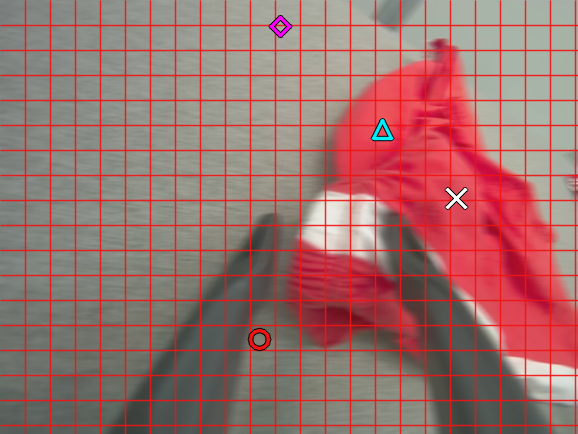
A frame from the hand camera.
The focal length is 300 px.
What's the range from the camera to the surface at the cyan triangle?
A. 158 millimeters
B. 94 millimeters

A.

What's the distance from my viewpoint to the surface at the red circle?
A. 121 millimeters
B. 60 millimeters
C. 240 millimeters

A.

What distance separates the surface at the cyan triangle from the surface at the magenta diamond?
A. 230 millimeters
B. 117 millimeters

B.

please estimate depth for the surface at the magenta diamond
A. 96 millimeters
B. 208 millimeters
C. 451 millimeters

B.

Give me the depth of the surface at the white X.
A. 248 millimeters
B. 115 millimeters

B.

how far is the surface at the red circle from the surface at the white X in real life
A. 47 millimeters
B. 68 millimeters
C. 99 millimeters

C.

